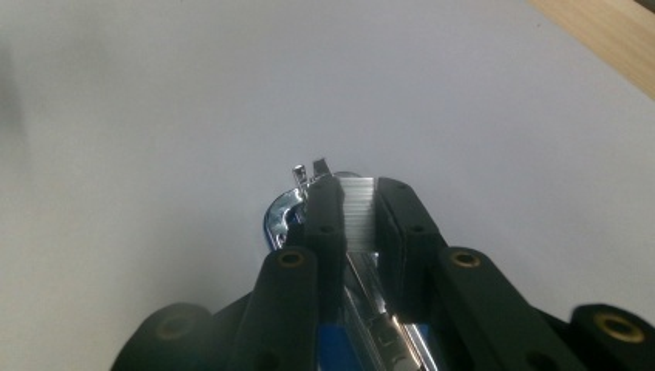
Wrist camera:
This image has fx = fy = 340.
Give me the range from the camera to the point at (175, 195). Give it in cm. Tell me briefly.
About 18.2 centimeters from the camera.
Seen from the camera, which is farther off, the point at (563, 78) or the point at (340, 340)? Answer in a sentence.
The point at (563, 78) is further.
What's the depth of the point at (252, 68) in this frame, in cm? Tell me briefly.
About 22.3 centimeters from the camera.
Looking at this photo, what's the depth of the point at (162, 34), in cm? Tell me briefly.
About 24.5 centimeters.
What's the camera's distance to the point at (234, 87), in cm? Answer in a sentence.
I'd estimate 21.7 centimeters.
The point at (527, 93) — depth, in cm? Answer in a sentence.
It's 20.2 centimeters away.
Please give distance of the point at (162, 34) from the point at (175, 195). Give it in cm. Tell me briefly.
Roughly 13.8 centimeters in a straight line.
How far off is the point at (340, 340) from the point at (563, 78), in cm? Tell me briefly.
Looks like 20.7 centimeters.
